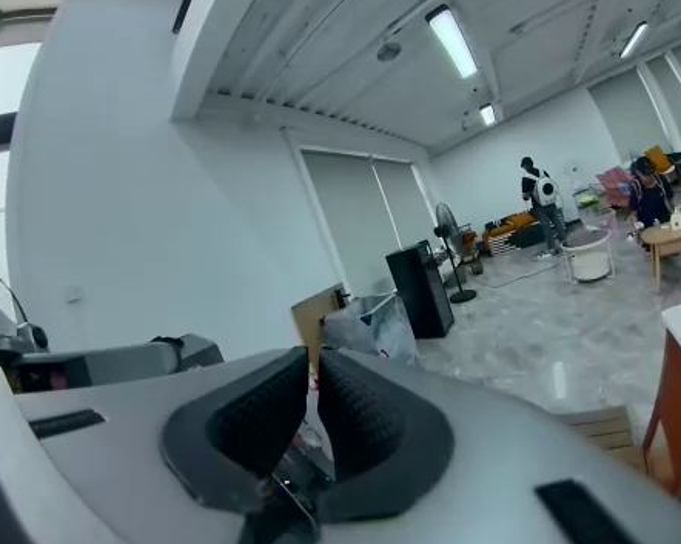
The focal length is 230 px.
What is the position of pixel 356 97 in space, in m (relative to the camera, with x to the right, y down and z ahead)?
(0.227, -1.984, 2.230)

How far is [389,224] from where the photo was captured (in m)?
3.463

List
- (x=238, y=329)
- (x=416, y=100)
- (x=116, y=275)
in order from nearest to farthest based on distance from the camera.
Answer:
1. (x=116, y=275)
2. (x=238, y=329)
3. (x=416, y=100)

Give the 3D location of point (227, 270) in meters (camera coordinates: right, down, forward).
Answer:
(-0.766, 0.006, 1.484)

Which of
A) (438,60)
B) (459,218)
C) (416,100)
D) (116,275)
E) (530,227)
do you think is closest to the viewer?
(116,275)

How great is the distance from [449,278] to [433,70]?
3.301 m

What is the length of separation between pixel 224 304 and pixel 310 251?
88.5 centimetres

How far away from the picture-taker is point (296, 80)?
166.2 centimetres

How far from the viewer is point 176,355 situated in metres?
0.159

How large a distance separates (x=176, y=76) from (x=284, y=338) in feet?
6.759

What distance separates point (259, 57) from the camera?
124.1 centimetres

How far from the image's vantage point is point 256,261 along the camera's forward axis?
1656mm

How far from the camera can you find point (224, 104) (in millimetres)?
1493

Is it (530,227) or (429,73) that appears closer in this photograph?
(429,73)

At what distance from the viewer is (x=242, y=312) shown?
1524 mm

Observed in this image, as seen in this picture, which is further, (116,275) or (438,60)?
(438,60)

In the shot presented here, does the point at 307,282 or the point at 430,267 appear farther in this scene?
the point at 430,267

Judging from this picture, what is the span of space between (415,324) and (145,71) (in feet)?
11.749

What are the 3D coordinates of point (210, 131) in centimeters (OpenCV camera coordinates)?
(-103.8, -109.7, 147.2)

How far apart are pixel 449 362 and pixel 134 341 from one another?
2347mm

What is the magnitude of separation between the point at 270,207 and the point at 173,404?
6.275ft

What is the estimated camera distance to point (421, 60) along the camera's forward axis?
71.68 inches

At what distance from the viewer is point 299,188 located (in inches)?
82.03
